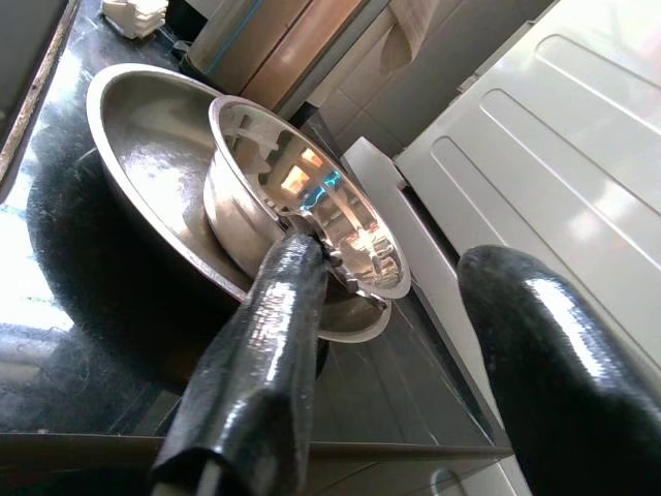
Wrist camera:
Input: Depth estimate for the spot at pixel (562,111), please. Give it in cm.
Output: about 45.7 centimeters
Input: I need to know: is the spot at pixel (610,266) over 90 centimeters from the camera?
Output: no
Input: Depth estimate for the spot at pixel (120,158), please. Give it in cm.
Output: about 19.8 centimeters
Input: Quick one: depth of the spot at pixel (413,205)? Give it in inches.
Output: about 22.3 inches
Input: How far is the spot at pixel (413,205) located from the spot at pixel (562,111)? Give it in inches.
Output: about 8.1 inches
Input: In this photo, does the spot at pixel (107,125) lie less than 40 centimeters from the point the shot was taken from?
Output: yes
